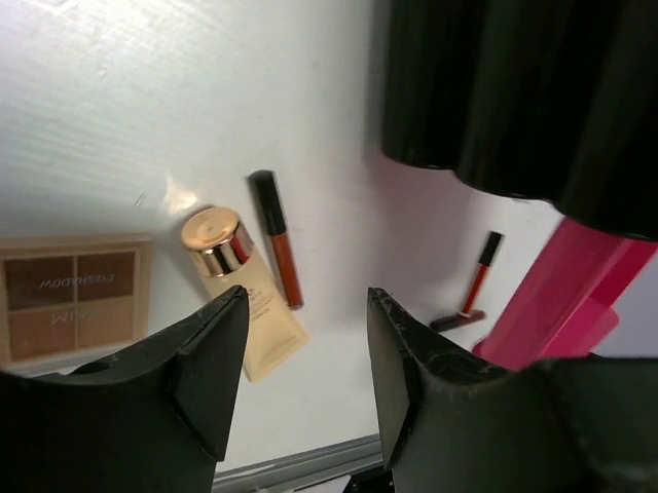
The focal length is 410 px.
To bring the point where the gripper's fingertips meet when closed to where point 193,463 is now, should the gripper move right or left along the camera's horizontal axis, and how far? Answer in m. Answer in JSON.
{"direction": "left", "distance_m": 0.023}

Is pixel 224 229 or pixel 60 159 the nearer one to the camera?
pixel 60 159

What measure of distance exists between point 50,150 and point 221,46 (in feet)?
0.29

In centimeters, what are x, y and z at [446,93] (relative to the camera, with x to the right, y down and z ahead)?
(6.7, -8.4, 21.6)

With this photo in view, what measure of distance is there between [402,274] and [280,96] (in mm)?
205

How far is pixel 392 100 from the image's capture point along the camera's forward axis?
23.5cm

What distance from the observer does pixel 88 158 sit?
0.584 ft

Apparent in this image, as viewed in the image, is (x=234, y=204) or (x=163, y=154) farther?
(x=234, y=204)

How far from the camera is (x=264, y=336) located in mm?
266

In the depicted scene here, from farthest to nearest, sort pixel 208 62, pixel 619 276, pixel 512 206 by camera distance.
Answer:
pixel 512 206, pixel 619 276, pixel 208 62

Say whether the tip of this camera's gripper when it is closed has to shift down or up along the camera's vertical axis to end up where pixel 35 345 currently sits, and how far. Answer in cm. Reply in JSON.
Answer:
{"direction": "down", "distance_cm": 2.9}

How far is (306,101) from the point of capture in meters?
0.23

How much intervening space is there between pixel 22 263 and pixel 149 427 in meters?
0.15

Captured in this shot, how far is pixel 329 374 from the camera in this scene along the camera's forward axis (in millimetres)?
362

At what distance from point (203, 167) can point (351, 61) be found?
111 millimetres

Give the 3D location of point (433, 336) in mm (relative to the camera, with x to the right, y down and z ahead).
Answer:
(27, 21, 97)

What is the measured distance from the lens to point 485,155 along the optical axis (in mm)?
203

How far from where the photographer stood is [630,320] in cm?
62.2

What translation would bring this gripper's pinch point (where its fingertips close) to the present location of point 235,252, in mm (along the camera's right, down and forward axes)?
(-39, -16, 61)

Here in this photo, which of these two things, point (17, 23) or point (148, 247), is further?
point (148, 247)

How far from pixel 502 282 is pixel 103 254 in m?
0.47

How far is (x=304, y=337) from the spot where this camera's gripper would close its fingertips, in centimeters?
17.4

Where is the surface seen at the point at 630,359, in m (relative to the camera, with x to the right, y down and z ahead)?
(0.026, 0.009, 0.034)

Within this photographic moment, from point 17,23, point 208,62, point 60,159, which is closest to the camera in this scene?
point 17,23

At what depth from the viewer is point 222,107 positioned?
20.6 centimetres

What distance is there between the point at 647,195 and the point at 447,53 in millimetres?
115

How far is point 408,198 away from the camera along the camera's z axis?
32.9cm
